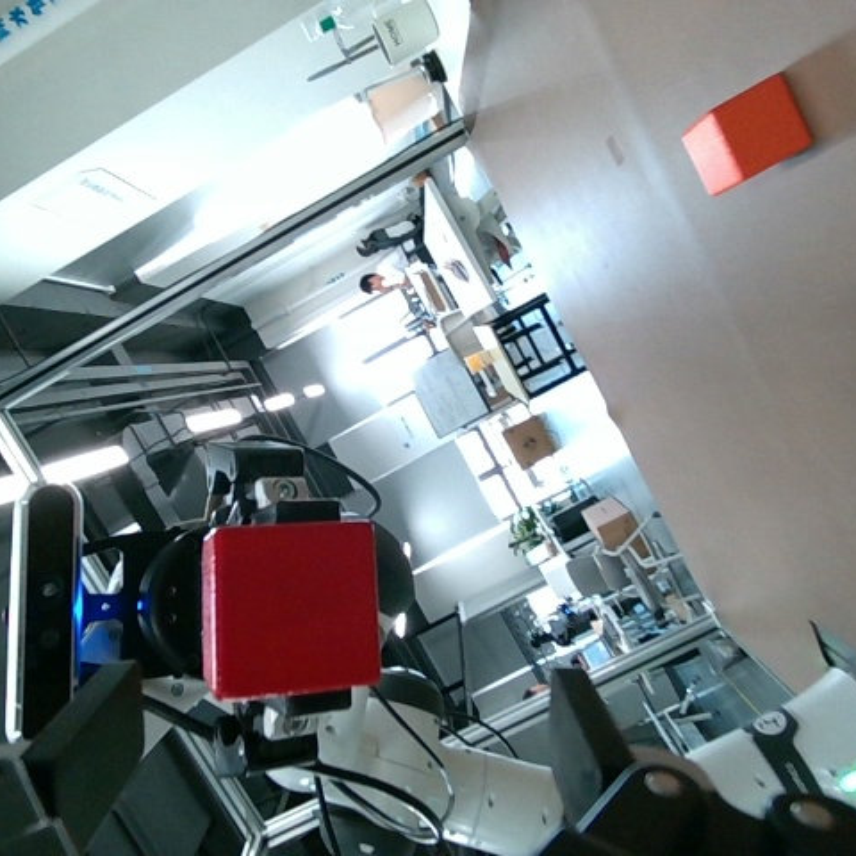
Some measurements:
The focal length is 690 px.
[request] Tell me the horizontal and vertical moves to align the end effector with the red block at pixel (757,129). Report lengths in cm.
[reply] Right by 24.1cm, up by 21.9cm
[request] Tell me whether the jaws would still fall short of the red block at pixel (757,129) once pushed 10cm along their axis. True or false?
[reply] True
